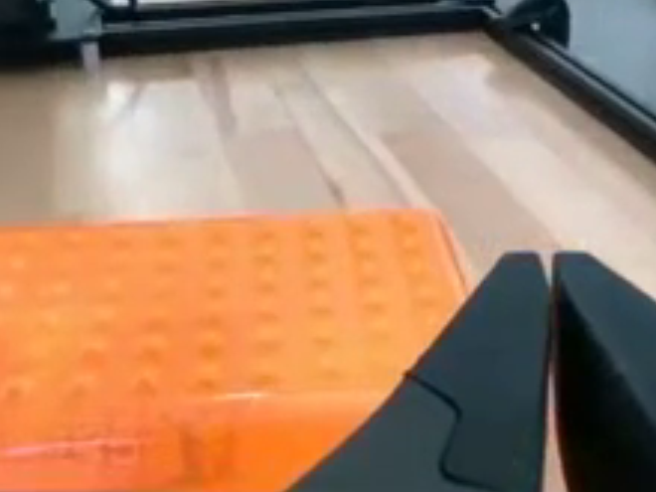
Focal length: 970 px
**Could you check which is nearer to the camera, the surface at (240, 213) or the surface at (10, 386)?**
I'd say the surface at (10, 386).

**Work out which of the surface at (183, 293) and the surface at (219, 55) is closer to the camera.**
The closer one is the surface at (183, 293).

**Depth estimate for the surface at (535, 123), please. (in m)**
I'd say 0.616 m.

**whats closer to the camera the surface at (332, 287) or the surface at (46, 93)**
The surface at (332, 287).

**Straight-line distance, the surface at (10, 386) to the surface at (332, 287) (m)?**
About 0.103 m, straight-line.

